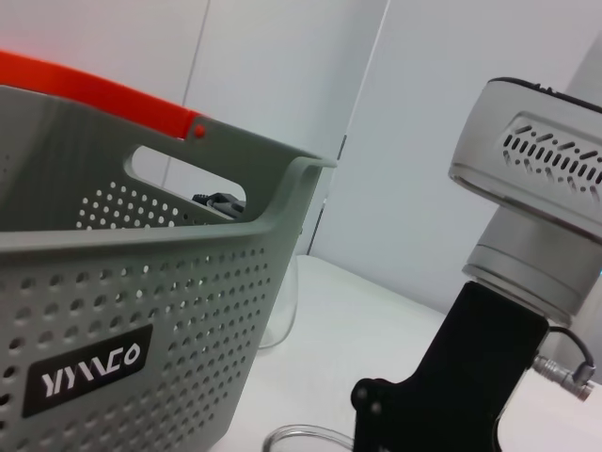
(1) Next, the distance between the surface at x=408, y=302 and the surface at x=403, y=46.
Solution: about 0.381 m
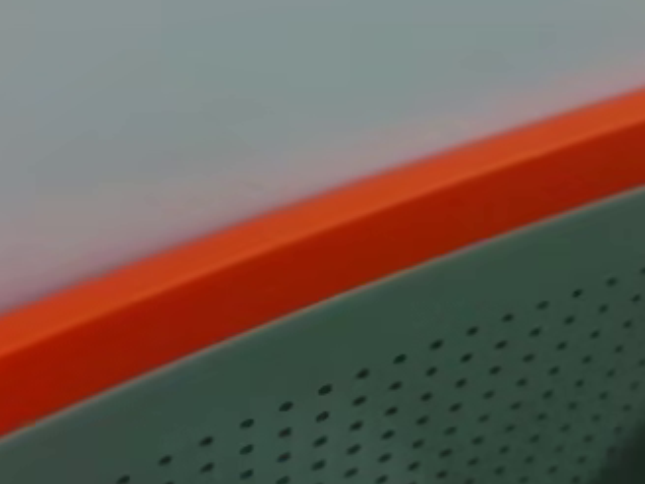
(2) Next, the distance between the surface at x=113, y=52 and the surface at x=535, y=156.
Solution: about 0.097 m
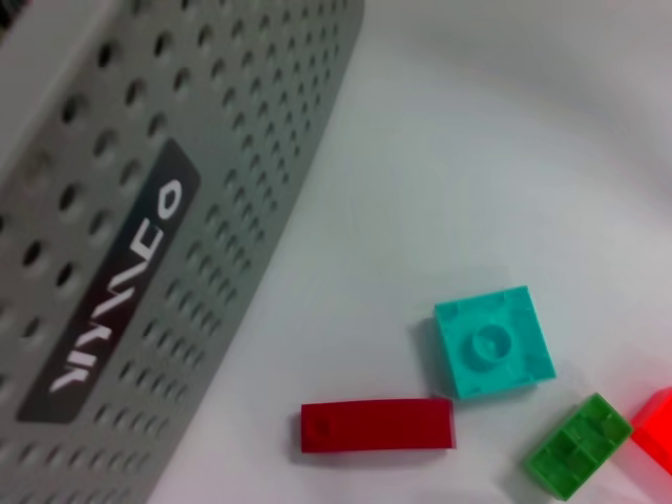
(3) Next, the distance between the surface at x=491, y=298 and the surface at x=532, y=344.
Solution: about 0.019 m
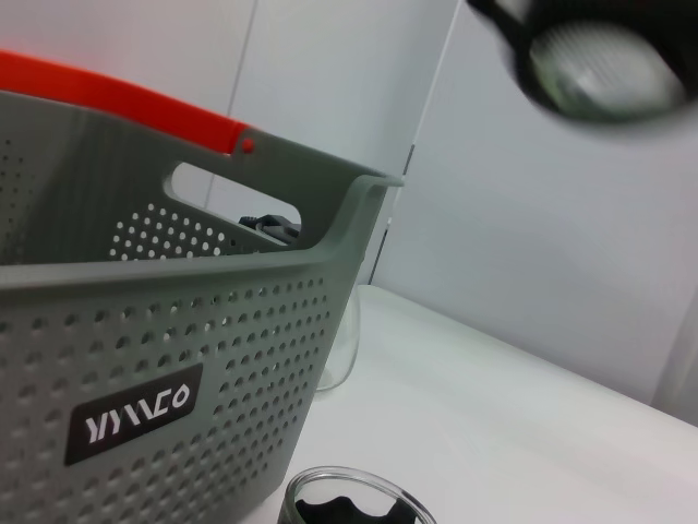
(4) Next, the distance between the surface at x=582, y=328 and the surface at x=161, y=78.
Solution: about 0.598 m
